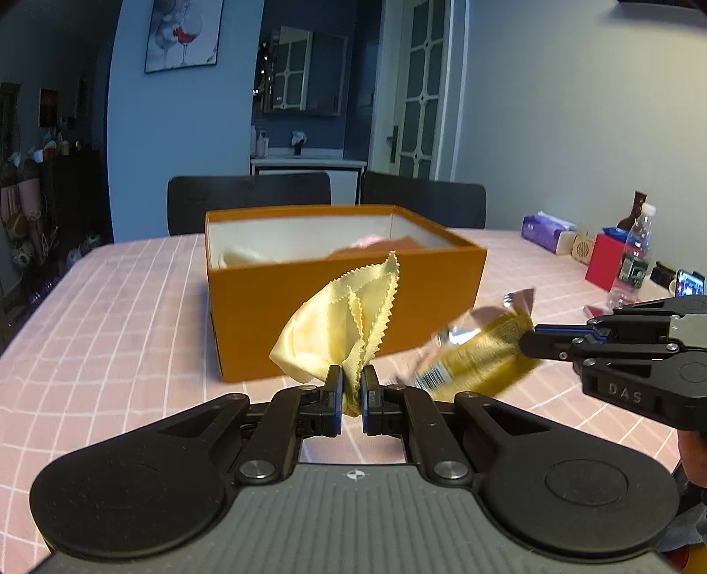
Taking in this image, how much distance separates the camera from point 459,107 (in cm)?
120.1

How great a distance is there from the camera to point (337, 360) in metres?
0.150

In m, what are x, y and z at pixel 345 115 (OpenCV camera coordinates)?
(-0.081, -1.428, 2.332)

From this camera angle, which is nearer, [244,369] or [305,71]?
[244,369]

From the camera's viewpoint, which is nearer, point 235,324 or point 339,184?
point 235,324

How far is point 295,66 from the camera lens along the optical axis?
1999 mm

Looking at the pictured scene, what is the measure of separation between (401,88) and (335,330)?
6.928ft

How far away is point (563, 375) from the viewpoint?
32.6 centimetres

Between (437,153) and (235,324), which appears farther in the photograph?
(437,153)

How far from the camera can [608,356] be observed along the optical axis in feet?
0.434

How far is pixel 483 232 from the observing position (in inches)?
34.94

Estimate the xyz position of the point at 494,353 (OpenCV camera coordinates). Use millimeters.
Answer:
(90, 37, 201)

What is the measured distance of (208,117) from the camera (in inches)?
60.33

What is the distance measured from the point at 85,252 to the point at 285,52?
242.7cm

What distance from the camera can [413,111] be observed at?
1.706 m

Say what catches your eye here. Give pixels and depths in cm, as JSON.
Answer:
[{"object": "yellow cloth", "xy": [342, 329], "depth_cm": 15.3}, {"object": "bench", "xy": [110, 318], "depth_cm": 34.2}]

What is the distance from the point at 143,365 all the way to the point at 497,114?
1.298m

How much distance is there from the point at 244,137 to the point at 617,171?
5.906 ft
